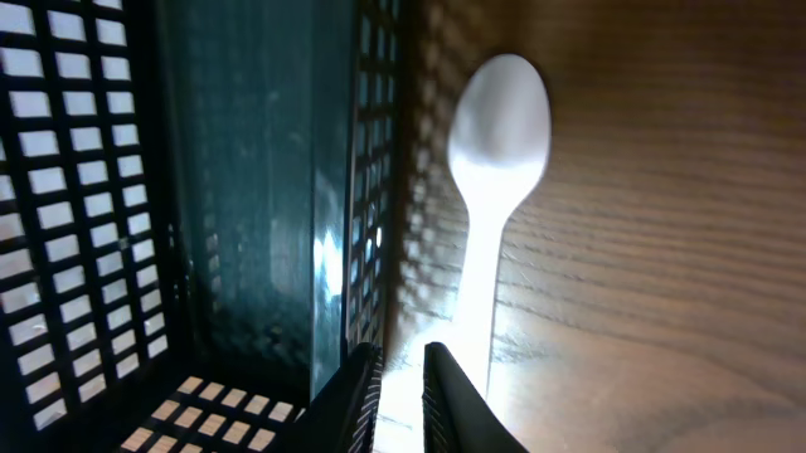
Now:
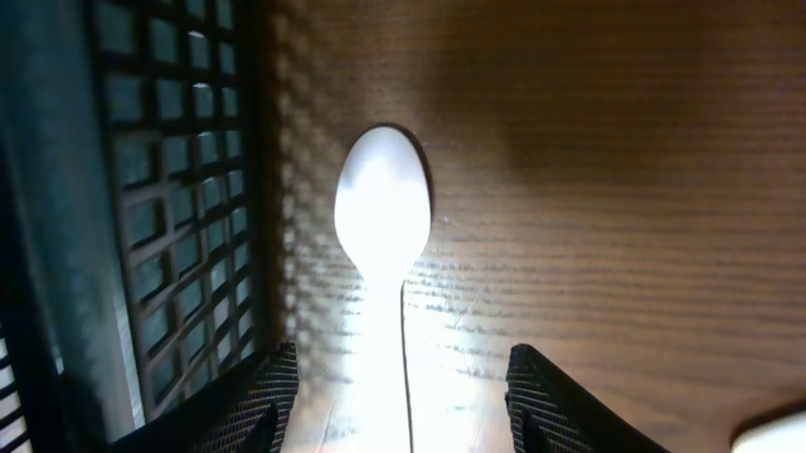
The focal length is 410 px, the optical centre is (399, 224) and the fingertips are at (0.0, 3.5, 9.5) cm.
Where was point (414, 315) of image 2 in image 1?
[512, 254]
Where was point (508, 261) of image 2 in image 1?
[619, 208]
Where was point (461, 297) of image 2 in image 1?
[563, 241]
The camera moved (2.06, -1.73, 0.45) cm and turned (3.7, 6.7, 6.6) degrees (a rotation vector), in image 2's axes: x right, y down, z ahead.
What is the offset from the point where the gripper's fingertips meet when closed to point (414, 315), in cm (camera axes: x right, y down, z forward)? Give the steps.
In image 1: (512, 254)
Lens distortion: small
Corrected for the turn = (512, 254) rotated by (-3.7, -6.7, -6.6) degrees = (467, 269)
Parallax in x = 467 - 414 = 53 px
Pixels from centre = 467 - 399 = 68 px
Depth = (focal length * move right - pixels from centre * move ahead) / parallax = (410 * 2.06 - 68 * 0.45) / 53 = (844.6 - 30.6) / 53 = 814 / 53 = 15.4 cm
Right of the camera = (x - centre x) * depth / focal length = (414 - 399) * 15.4 / 410 = 0.6 cm
Down from the camera = (y - centre y) * depth / focal length = (315 - 224) * 15.4 / 410 = 3.4 cm
From the fingertips = (right, down, depth) - fingertips = (0.6, 3.4, 15.4) - (0.0, 3.5, 9.5) = (0.6, -0.1, 5.9) cm
Would closing now pinch that exact spot? no
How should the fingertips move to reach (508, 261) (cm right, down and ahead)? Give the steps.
In image 1: (619, 208)
Lens distortion: small
Corrected for the turn = (619, 208) rotated by (-3.7, -6.7, -6.6) degrees = (559, 213)
Parallax in x = 559 - 508 = 51 px
Pixels from centre = 559 - 399 = 160 px
Depth = (focal length * move right - pixels from centre * move ahead) / parallax = (410 * 2.06 - 160 * 0.45) / 51 = (844.6 - 72) / 51 = 772.6 / 51 = 15.1 cm
Right of the camera = (x - centre x) * depth / focal length = (508 - 399) * 15.1 / 410 = 4.0 cm
Down from the camera = (y - centre y) * depth / focal length = (261 - 224) * 15.1 / 410 = 1.4 cm
From the fingertips = (right, down, depth) - fingertips = (4.0, 1.4, 15.1) - (0.0, 3.5, 9.5) = (4.0, -2.1, 5.6) cm
Would closing now pinch that exact spot? no
